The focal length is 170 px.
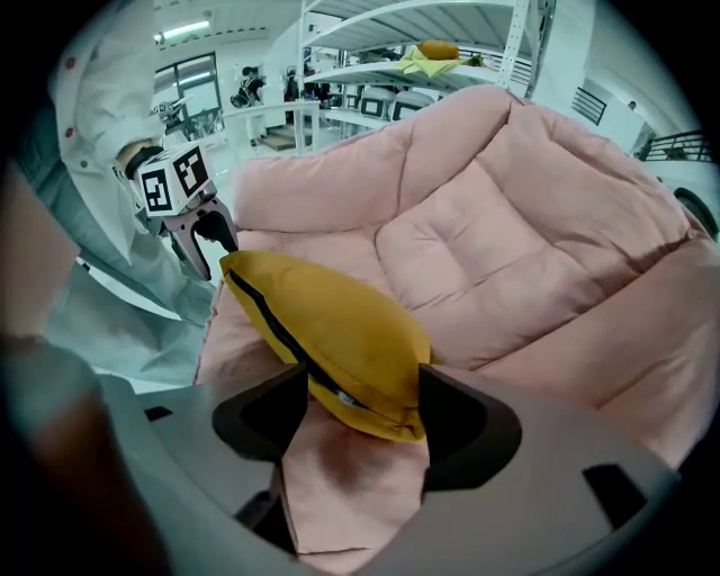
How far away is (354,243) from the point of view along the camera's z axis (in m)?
0.376

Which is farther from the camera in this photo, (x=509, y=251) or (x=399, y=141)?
(x=399, y=141)

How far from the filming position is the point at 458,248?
289 mm

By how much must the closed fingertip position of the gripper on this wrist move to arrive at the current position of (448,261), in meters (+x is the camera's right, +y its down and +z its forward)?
(0.169, -0.096, 0.192)

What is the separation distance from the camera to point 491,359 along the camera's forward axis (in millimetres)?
188

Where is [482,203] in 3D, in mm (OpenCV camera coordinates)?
(220, -150, 256)

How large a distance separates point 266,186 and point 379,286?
344mm

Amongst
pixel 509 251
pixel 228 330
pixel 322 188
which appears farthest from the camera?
pixel 322 188

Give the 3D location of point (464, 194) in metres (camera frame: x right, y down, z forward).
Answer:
(0.200, -0.178, 0.281)

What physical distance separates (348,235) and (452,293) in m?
0.255

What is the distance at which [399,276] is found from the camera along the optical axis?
339 mm

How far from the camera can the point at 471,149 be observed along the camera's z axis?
0.843ft

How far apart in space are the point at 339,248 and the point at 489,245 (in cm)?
29.2

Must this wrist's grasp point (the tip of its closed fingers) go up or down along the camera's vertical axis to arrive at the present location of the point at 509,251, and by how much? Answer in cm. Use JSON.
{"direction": "up", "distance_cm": 10.5}

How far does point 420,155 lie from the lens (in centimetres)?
30.1

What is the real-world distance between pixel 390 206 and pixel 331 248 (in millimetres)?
171

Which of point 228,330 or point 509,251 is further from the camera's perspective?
point 228,330

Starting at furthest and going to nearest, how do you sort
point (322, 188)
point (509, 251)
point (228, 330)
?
point (322, 188) > point (228, 330) > point (509, 251)

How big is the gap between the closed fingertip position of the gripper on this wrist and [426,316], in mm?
212

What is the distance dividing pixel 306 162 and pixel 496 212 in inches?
15.39

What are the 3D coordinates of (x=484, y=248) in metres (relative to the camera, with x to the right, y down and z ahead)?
(0.207, -0.062, 0.248)

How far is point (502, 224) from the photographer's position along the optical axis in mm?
229

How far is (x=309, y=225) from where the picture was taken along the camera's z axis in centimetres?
37.1

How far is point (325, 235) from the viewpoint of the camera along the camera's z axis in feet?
1.246

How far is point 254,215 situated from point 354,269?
28.4cm

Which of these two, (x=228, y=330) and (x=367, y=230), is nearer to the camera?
(x=228, y=330)

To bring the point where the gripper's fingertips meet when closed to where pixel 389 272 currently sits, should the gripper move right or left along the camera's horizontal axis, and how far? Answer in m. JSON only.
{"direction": "right", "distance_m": 0.065}
